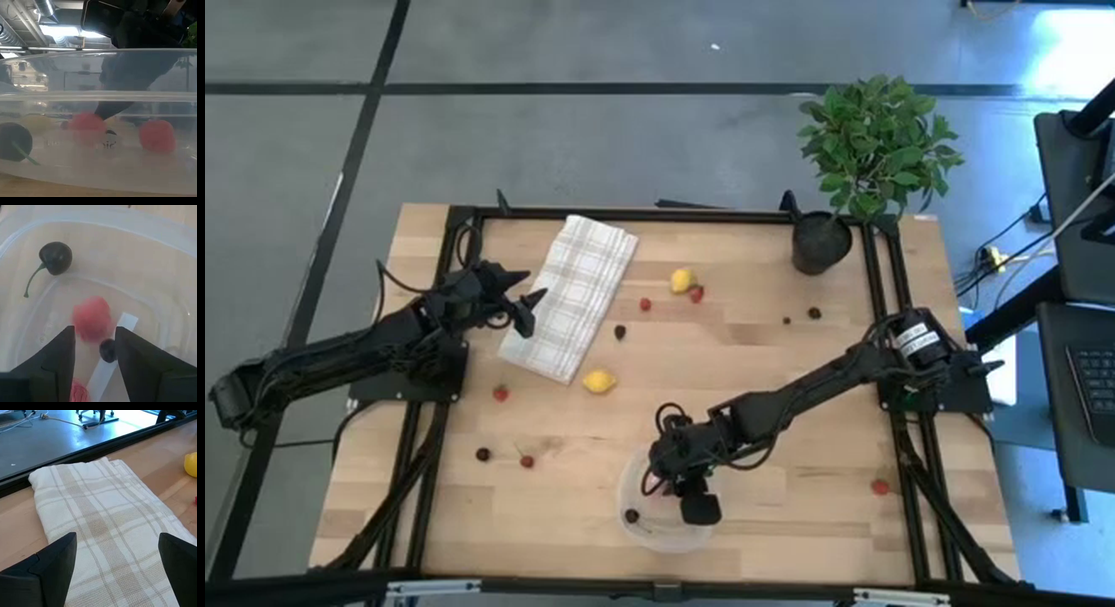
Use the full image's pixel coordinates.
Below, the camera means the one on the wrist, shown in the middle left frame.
[request] In the gripper's camera frame: up or down to point at the tupperware at (193, 267)?
[reply] Up, toward the tupperware at (193, 267).
[request] For the next grasp on the tupperware at (193, 267), shift left or shift right?
[reply] Right, that's it.
